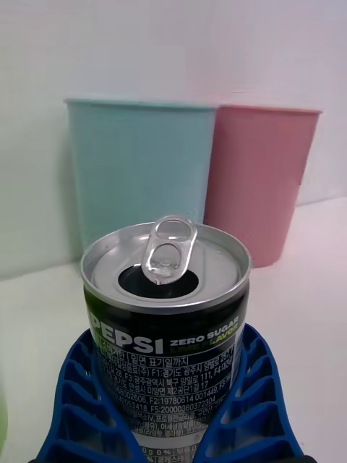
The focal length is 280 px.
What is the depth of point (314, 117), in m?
0.346
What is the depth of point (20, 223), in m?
0.364
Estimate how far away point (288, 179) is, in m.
0.372
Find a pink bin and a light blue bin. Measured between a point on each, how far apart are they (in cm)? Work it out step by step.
Pink bin: pixel (256, 169), depth ~ 36.0 cm
Light blue bin: pixel (122, 163), depth ~ 25.7 cm
Gap across the image ~ 15.4 cm
Depth gap = 36.0 - 25.7 = 10.3 cm
Total distance = sqrt(gap across the image**2 + depth gap**2) = sqrt(15.4**2 + 10.3**2) = 18.5 cm
